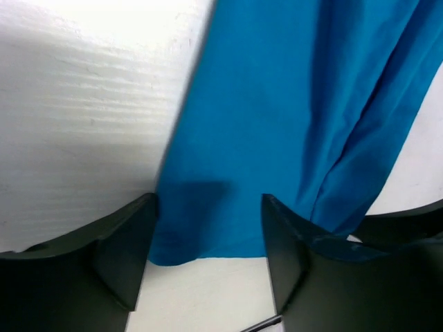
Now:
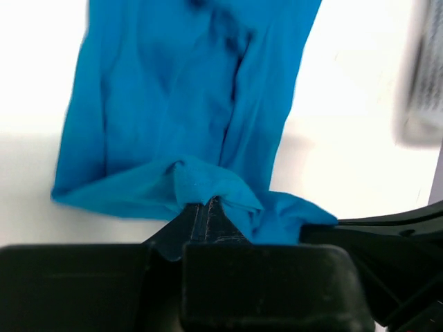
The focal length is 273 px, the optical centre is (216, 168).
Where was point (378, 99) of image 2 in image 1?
out of view
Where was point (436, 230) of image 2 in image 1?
moved
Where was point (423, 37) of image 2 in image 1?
out of view
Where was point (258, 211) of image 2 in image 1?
moved
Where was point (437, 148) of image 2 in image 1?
out of view
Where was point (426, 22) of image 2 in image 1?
out of view
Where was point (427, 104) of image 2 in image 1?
out of view
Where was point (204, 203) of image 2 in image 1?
on the gripper
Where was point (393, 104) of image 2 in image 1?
out of view
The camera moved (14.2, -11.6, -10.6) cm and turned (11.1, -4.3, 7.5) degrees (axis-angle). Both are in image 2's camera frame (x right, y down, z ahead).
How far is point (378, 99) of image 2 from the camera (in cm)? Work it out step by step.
Match in image 1: out of view, so can't triangulate
Estimated depth ~ 43.6 cm
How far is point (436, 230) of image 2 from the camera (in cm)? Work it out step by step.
Match in image 1: it moved, so can't triangulate
Estimated depth ~ 14.9 cm
